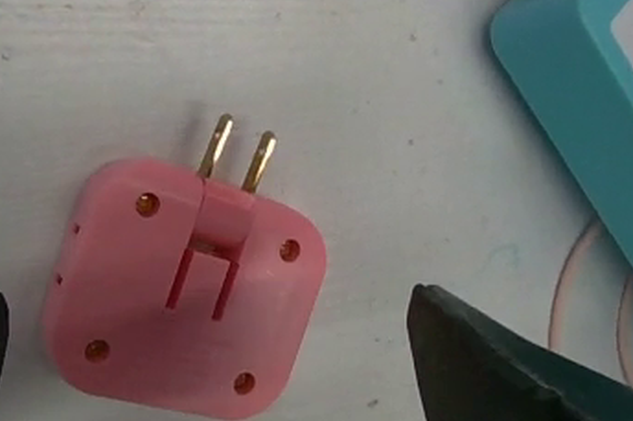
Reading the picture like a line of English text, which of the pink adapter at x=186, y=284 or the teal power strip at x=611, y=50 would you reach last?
the teal power strip
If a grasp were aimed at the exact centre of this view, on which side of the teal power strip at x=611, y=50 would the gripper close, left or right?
left
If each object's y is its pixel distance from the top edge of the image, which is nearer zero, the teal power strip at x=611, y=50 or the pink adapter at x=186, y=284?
the teal power strip
